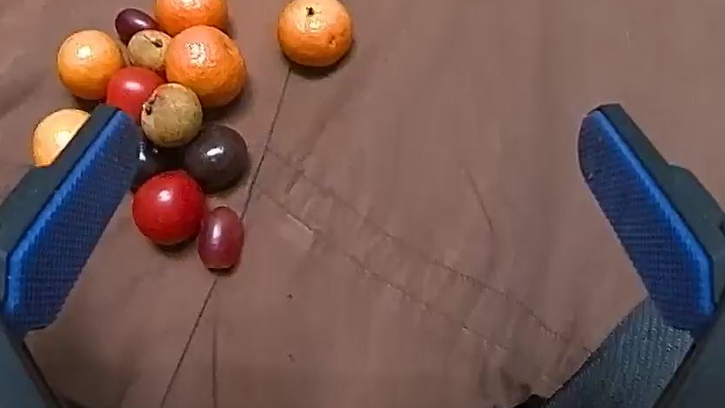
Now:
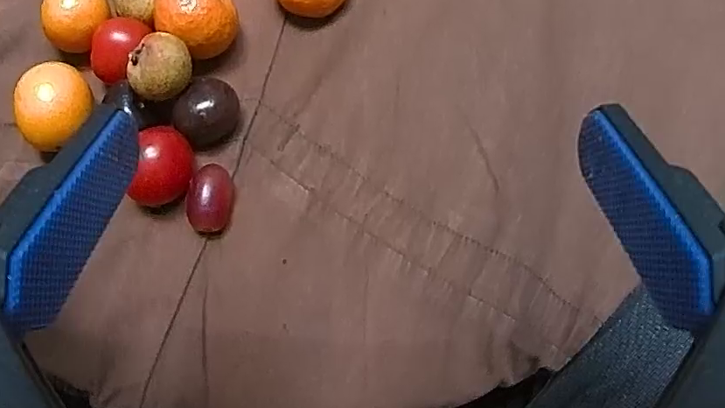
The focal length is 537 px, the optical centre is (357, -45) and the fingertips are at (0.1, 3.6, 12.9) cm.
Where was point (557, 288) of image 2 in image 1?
[548, 321]
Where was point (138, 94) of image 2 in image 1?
[152, 141]
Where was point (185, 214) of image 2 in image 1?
[197, 252]
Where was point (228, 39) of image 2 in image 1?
[236, 89]
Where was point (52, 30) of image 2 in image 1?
[68, 78]
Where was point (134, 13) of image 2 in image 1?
[146, 63]
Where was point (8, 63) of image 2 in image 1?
[25, 107]
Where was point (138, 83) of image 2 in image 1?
[152, 131]
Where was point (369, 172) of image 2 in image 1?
[370, 212]
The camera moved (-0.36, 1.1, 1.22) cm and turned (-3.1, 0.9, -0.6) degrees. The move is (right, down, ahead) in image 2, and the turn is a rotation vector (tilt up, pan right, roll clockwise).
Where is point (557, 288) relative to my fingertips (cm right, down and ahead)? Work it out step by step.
In image 1: (548, 321)
Lens distortion: too large to triangulate
Estimated depth ≈ 16.5 cm
Right of the camera ≈ 7.6 cm
Down from the camera ≈ 12.6 cm
From the fingertips = (right, down, depth) - fingertips = (7.6, 12.6, 16.5) - (0.1, 3.6, 12.9) = (7.5, 9.0, 3.6) cm
Between the fingers? no
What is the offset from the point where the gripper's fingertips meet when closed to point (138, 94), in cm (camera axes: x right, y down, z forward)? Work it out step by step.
In image 1: (152, 141)
Lens distortion: too large to triangulate
Estimated depth ≈ 20.1 cm
Right of the camera ≈ -8.9 cm
Down from the camera ≈ 5.7 cm
From the fingertips = (right, down, depth) - fingertips = (-8.9, 5.7, 20.1) - (0.1, 3.6, 12.9) = (-9.0, 2.1, 7.2) cm
Between the fingers? no
